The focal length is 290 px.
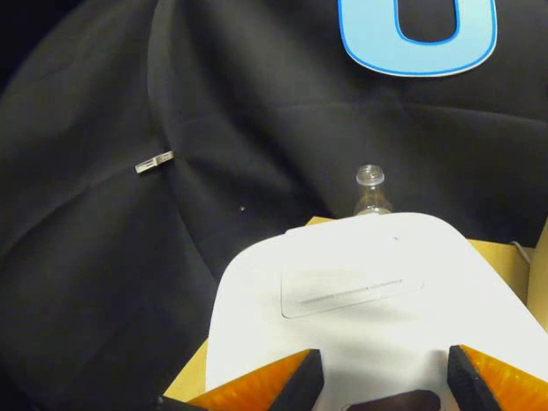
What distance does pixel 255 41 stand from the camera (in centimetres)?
51.0

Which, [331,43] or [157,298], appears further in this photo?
[157,298]

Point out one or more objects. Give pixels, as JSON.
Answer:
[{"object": "rice cooker", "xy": [381, 310]}]

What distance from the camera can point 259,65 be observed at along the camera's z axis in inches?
21.03

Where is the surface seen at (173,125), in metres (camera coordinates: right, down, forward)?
(-0.284, -0.236, 0.700)

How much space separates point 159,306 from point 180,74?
2.279ft

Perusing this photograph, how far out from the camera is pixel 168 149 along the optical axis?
730mm

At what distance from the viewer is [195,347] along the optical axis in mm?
814

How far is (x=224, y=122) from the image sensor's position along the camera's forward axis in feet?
2.154

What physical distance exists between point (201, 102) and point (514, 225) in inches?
30.24

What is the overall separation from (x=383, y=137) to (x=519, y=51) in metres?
0.312

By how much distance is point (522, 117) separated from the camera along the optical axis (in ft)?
1.011

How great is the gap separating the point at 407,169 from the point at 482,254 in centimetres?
23.5

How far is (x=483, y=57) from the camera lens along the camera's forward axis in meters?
0.309

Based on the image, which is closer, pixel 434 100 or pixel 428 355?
pixel 428 355

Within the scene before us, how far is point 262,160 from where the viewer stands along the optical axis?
2.174ft

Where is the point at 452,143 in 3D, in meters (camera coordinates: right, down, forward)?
(0.297, -0.134, 0.411)
